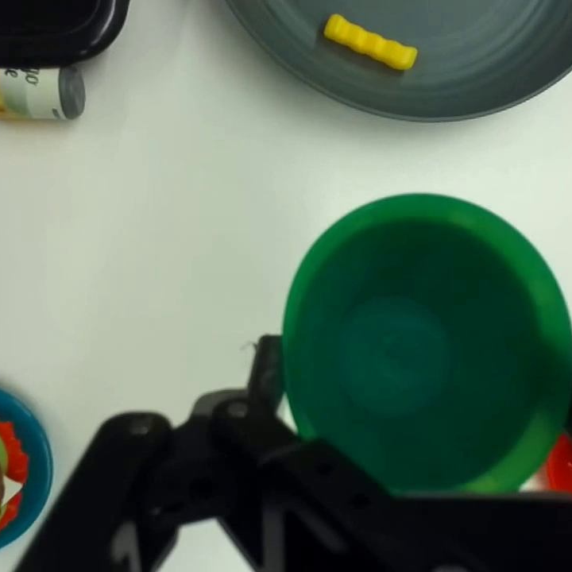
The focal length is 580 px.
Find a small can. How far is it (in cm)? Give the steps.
Position in the image: (24, 92)
Endpoints: (23, 69), (23, 121)
Apparent span = 121 - 69 = 52 px
Actual span ≈ 2.6 cm
Distance = focal length * actual span / apparent span = 580 * 2.6 / 52 = 29.0 cm
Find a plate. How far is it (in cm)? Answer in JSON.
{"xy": [476, 75], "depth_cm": 33.8}
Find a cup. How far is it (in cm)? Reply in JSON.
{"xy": [420, 342], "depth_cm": 18.6}
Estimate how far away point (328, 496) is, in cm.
8.7
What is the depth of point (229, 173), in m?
0.332
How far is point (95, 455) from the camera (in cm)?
10.4
